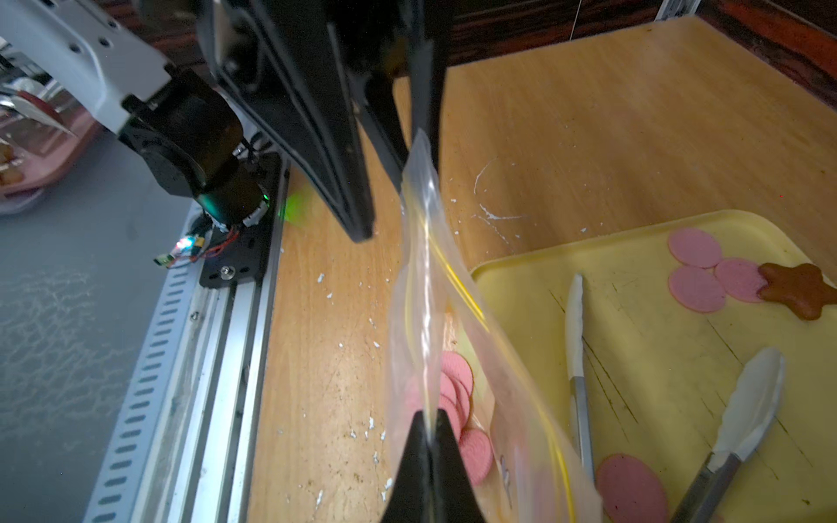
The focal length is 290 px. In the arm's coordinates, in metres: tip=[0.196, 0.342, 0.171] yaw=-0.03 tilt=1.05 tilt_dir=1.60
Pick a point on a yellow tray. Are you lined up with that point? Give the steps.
Yellow tray: pixel (664, 354)
Where the gripper would land if it went straight down: (444, 449)
Error right in the image ≈ 0.184 m
Error up in the image ≈ 0.064 m
Image right, in the arm's axes = (cos(yaw), sin(yaw)) = (cos(-0.03), sin(-0.03)) = (1.000, -0.030)
Image up, in the arm's axes = (-sin(yaw), cos(yaw)) = (0.030, 1.000)
Move = error right × image right + error up × image up = 0.184 × (1.000, -0.030) + 0.064 × (0.030, 1.000) = (0.186, 0.058) m
Target = tip + move = (0.196, 0.342) + (0.186, 0.058) = (0.382, 0.400) m
Length of the move = √(0.186² + 0.058²) = 0.195 m
Lined up (within 0.02 m)? 0.195 ≥ 0.02, so no
